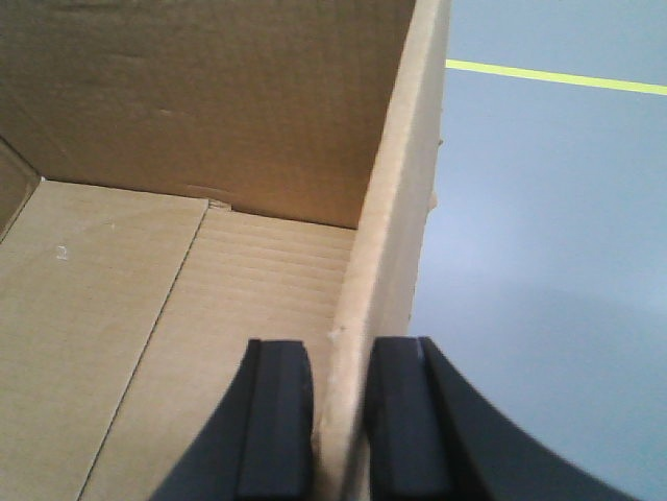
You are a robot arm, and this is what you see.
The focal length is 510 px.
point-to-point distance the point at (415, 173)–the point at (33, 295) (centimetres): 30
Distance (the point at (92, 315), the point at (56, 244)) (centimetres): 7
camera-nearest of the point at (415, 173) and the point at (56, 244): point at (415, 173)
